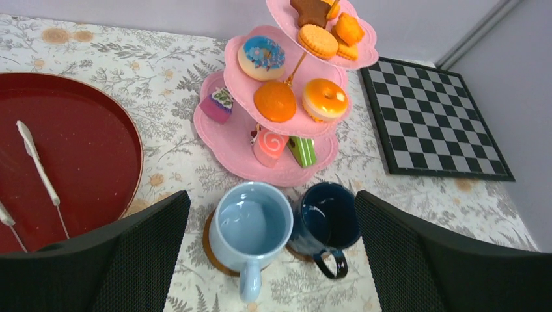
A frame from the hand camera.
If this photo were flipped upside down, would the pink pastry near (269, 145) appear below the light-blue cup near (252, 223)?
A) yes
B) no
A
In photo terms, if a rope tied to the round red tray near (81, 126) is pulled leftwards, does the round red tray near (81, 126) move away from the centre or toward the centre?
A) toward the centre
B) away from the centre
B
